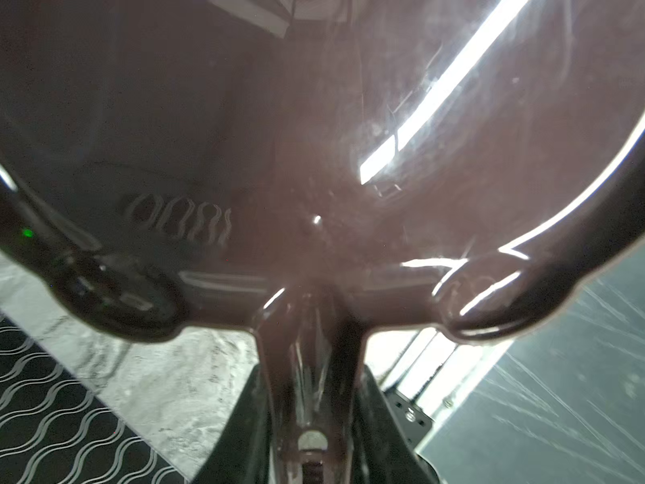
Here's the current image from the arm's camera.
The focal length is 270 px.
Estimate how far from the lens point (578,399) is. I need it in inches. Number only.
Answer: 13.4
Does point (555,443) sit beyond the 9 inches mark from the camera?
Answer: yes
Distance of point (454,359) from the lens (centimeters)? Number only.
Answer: 35.9
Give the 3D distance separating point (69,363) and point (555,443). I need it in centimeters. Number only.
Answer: 74.1
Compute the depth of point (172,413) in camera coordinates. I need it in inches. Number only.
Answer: 17.7
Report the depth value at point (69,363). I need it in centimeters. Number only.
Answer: 47.3
